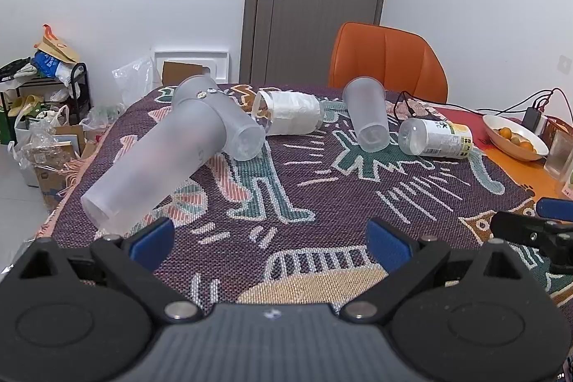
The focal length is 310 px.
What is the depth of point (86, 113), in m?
1.647
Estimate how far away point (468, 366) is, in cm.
3.6
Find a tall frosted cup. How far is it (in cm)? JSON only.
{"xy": [159, 164], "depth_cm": 30.5}
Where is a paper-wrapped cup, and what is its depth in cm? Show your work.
Location: (289, 113)
Edge pixels: (251, 112), (323, 114)
Span in the image = √((323 − 251)² + (114 − 112)²) = 72 px
Actual span ≈ 11.2 cm
Distance = focal length × actual span / span in the image = 310 × 11.2 / 72 = 48.2 cm
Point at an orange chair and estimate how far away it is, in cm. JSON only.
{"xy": [388, 62], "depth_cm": 97.8}
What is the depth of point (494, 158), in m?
0.524
